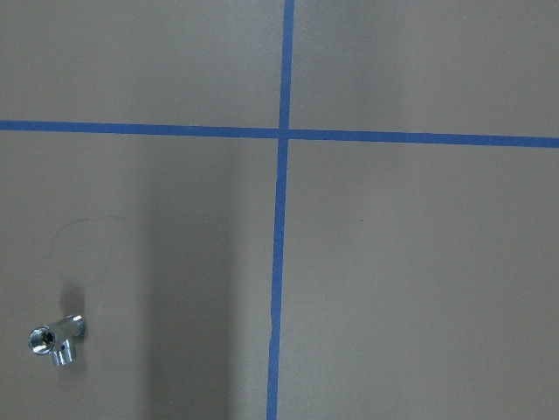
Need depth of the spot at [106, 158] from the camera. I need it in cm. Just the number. 41
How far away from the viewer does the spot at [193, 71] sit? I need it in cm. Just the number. 41
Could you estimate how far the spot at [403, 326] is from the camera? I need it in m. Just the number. 0.40
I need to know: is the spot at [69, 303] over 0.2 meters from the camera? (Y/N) Y
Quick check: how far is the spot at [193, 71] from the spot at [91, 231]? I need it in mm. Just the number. 192
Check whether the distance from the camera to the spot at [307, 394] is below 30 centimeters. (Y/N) N
